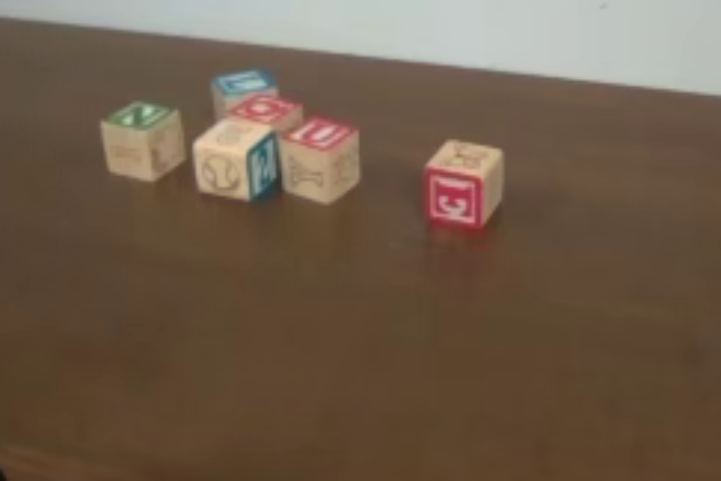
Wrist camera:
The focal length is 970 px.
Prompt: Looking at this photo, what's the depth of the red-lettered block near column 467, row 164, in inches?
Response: About 18.6 in.

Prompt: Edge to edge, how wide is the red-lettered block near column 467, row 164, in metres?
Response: It's about 0.038 m across.

